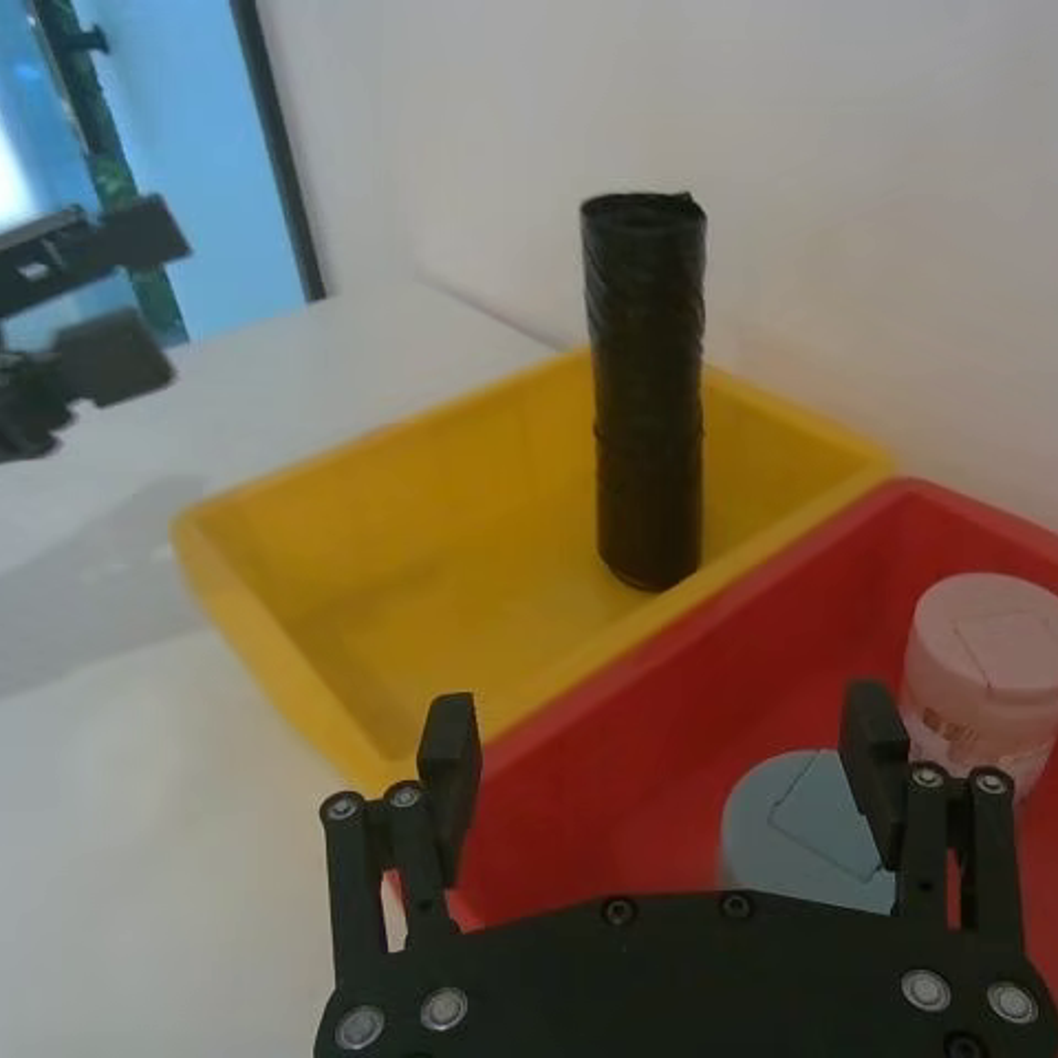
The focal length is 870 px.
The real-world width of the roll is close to 1.6 in.
